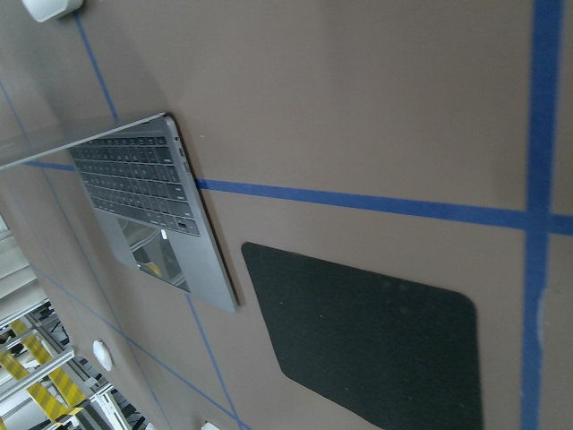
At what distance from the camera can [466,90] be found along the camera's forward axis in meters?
0.178

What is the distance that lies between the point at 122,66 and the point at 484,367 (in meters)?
0.359

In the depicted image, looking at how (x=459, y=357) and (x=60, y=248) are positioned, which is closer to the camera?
(x=459, y=357)

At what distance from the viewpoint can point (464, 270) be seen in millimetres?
222

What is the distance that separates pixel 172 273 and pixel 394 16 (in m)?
0.392

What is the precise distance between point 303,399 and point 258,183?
0.251 metres

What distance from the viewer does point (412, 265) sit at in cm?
24.5

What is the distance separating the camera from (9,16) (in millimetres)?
477

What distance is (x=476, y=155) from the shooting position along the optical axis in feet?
0.618

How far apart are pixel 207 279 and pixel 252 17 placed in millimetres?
275

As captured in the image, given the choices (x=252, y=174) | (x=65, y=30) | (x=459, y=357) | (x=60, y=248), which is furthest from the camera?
(x=60, y=248)

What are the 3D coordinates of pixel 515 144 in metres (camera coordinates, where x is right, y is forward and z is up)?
(0.097, 0.175, 0.029)

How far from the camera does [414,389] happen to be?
0.298 meters

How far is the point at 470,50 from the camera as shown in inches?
6.67

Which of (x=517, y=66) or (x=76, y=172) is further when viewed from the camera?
(x=76, y=172)

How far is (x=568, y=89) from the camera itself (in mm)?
154

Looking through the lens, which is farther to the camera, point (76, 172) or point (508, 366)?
point (76, 172)

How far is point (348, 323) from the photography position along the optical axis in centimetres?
31.3

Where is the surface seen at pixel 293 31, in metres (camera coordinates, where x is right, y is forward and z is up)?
(0.004, 0.223, 0.098)

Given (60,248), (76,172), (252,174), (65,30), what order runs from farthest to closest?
(60,248) > (76,172) > (65,30) > (252,174)

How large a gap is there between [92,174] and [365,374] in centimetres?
39.8

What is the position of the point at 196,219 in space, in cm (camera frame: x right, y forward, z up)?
(-8.4, 38.7, -0.5)

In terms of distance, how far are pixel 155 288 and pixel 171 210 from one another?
0.651 feet
